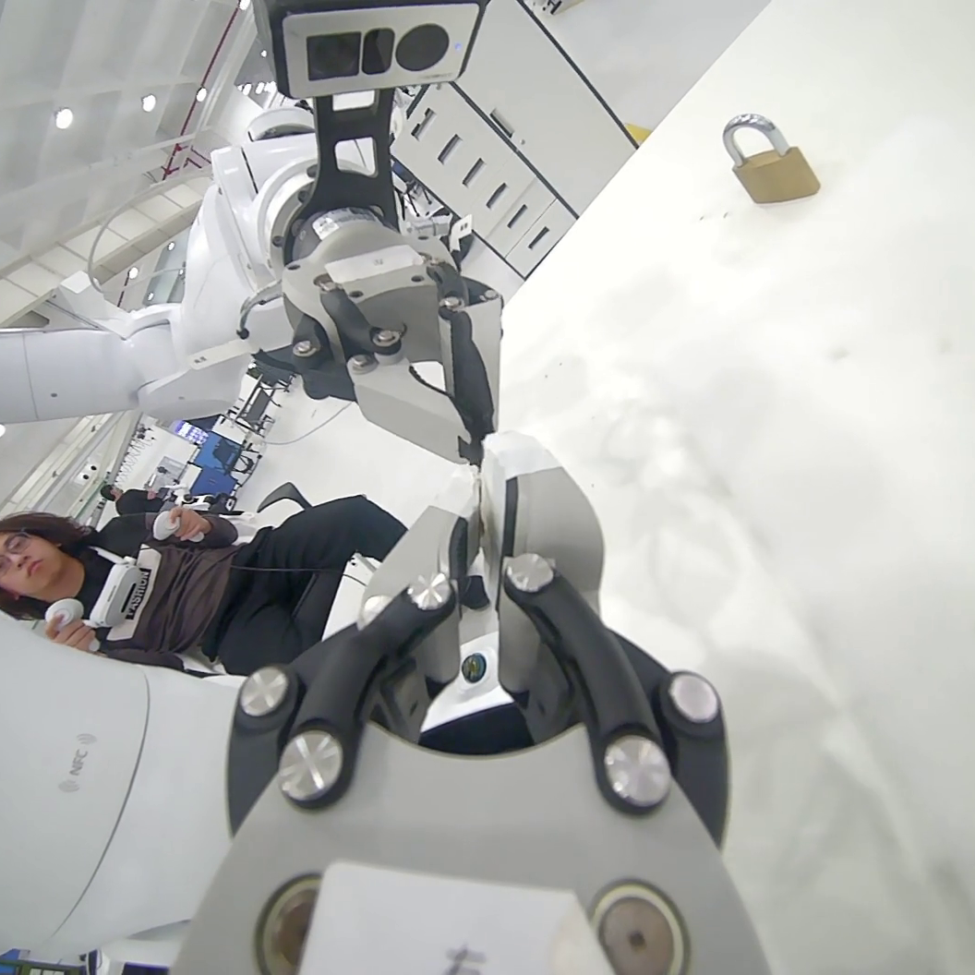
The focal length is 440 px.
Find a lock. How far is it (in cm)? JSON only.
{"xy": [774, 168], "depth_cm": 25.4}
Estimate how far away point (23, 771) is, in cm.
26.5
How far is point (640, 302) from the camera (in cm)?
34.7
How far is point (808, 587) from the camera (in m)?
0.175
